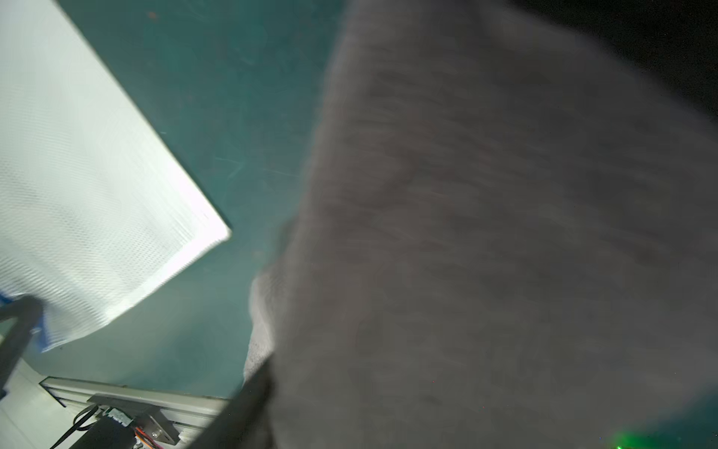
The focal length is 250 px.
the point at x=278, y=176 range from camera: 14 centimetres.
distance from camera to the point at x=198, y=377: 27 centimetres.
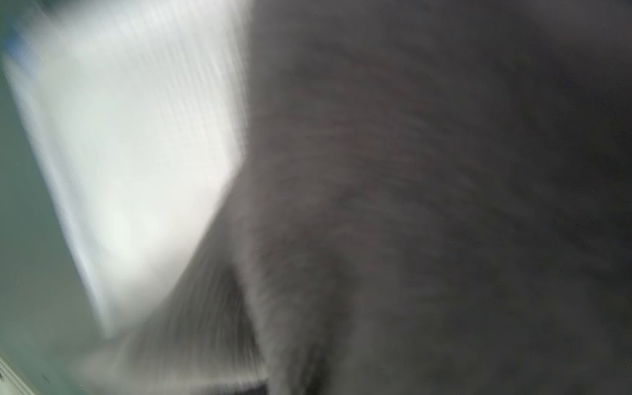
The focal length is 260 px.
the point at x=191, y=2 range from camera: 9 centimetres.
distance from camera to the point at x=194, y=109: 9 centimetres.
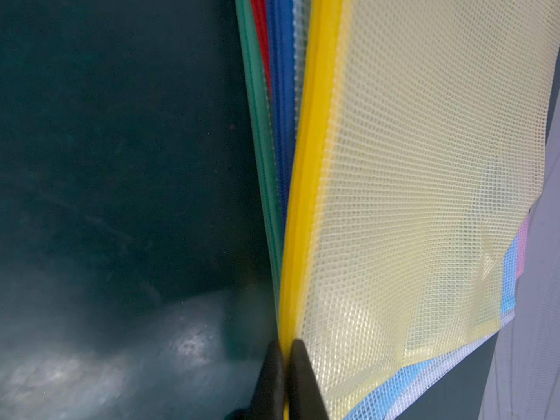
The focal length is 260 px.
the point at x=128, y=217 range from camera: 9 centimetres.
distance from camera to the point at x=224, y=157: 10 centimetres.
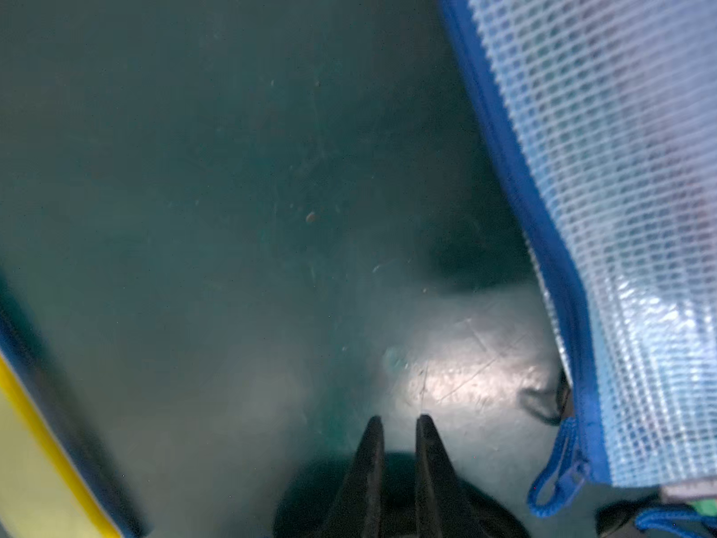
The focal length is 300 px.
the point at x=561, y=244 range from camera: 9 centimetres.
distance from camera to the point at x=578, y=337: 9 centimetres.
